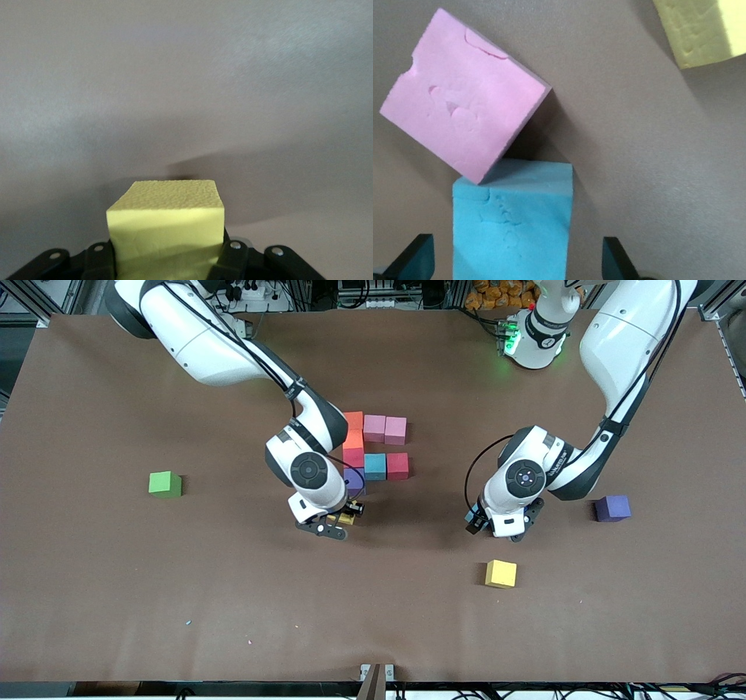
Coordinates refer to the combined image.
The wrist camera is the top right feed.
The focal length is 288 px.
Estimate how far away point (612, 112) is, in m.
0.19
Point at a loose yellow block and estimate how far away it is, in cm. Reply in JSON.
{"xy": [712, 7], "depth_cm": 11.8}
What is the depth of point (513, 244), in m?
0.15
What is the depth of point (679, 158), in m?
0.19
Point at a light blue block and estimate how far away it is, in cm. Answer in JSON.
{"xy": [513, 232], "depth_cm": 14.8}
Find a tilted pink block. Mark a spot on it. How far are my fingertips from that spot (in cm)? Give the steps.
Where the fingertips would meet: pixel (518, 251), depth: about 16.4 cm
Tilted pink block: pixel (464, 96), depth: about 13.7 cm
Ahead = object depth - fingertip depth = 13.7 - 16.4 = -2.7 cm
Right of the fingertips: about -2.4 cm
Down from the fingertips: about -8.5 cm
Total distance = sqrt(ahead^2 + right^2 + down^2) = sqrt((-2.7)^2 + (-2.4)^2 + (-8.5)^2) = 9.2 cm
